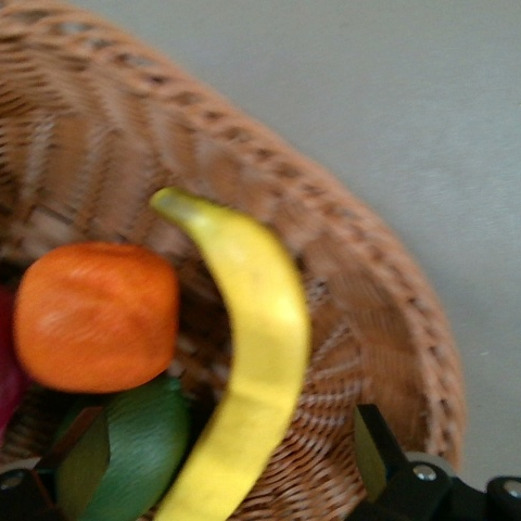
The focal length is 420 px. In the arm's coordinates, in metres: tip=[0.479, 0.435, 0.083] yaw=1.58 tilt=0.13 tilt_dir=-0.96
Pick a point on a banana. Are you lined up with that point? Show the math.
Banana: pixel (249, 359)
Spot straight below the gripper: (243, 376)
Offset right in the image ~ 0.003 m
Offset up in the image ~ 0.008 m
Image right, in the arm's axes = (cos(yaw), sin(yaw)) = (cos(1.58), sin(1.58)) = (-0.009, 1.000)
Image up, in the arm's axes = (-sin(yaw), cos(yaw)) = (-1.000, -0.009)
Move = offset right * image right + offset up * image up = 0.003 * (-0.009, 1.000) + 0.008 * (-1.000, -0.009) = (-0.008, 0.003) m
Goal = tip + move = (0.479, 0.435) + (-0.008, 0.003) = (0.471, 0.438) m
Length of the move = sqrt((-0.008)**2 + 0.003**2) = 0.009 m
Lined up (within 0.02 m)? 0.009 < 0.02, so yes
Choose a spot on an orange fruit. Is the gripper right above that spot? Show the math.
Orange fruit: pixel (97, 315)
Spot straight below the gripper: (243, 376)
Offset right in the image ~ -0.056 m
Offset up in the image ~ 0.037 m
Image right, in the arm's axes = (cos(yaw), sin(yaw)) = (cos(1.58), sin(1.58)) = (-0.009, 1.000)
Image up, in the arm's axes = (-sin(yaw), cos(yaw)) = (-1.000, -0.009)
Move = offset right * image right + offset up * image up = -0.056 * (-0.009, 1.000) + 0.037 * (-1.000, -0.009) = (-0.036, -0.056) m
Goal = tip + move = (0.479, 0.435) + (-0.036, -0.056) = (0.443, 0.379) m
Length of the move = sqrt((-0.036)**2 + (-0.056)**2) = 0.067 m
Lined up (within 0.02 m)? 0.067 >= 0.02, so no
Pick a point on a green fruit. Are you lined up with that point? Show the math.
Green fruit: pixel (128, 454)
Spot straight below the gripper: (243, 376)
Offset right in the image ~ -0.052 m
Offset up in the image ~ -0.035 m
Image right, in the arm's axes = (cos(yaw), sin(yaw)) = (cos(1.58), sin(1.58)) = (-0.009, 1.000)
Image up, in the arm's axes = (-sin(yaw), cos(yaw)) = (-1.000, -0.009)
Move = offset right * image right + offset up * image up = -0.052 * (-0.009, 1.000) + (-0.035) * (-1.000, -0.009) = (0.035, -0.052) m
Goal = tip + move = (0.479, 0.435) + (0.035, -0.052) = (0.514, 0.383) m
Length of the move = sqrt(0.035**2 + (-0.052)**2) = 0.063 m
Lined up (within 0.02 m)? 0.063 >= 0.02, so no
